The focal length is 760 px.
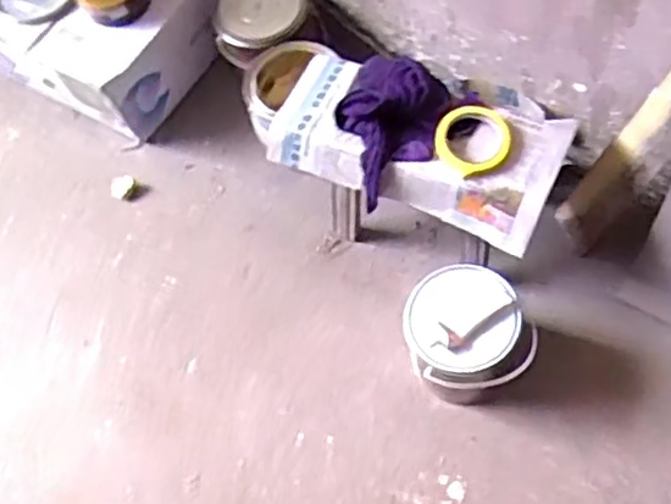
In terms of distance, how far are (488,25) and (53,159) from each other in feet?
2.637

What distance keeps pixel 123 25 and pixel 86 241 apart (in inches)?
14.28

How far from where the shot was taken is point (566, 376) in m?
1.110

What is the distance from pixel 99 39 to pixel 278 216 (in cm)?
40.1

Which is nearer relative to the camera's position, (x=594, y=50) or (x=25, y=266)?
(x=594, y=50)

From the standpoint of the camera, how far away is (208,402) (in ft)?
3.943

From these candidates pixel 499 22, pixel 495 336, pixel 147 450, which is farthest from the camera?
pixel 147 450

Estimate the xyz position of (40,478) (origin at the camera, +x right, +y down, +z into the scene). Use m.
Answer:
(-0.400, 0.315, 1.153)

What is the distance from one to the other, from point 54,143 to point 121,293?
34.7 cm

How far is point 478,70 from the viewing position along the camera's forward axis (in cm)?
120.4

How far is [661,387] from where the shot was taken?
1069 mm

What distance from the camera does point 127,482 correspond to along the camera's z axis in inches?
45.39

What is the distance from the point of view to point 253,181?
1354 millimetres

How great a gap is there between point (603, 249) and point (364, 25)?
1.821ft

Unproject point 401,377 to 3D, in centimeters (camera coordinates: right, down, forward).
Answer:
(10.2, 18.7, 113.4)

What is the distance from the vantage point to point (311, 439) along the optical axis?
1112 millimetres

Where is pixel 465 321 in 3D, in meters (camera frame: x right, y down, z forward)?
(0.169, 0.090, 0.969)

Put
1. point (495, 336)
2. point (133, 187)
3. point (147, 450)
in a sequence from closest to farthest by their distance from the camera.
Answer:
point (495, 336), point (147, 450), point (133, 187)

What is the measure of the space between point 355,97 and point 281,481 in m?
0.541

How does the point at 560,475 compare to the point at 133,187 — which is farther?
the point at 133,187

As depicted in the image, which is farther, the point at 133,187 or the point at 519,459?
the point at 133,187

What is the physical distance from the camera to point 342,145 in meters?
1.026

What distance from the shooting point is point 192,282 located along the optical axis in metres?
1.299
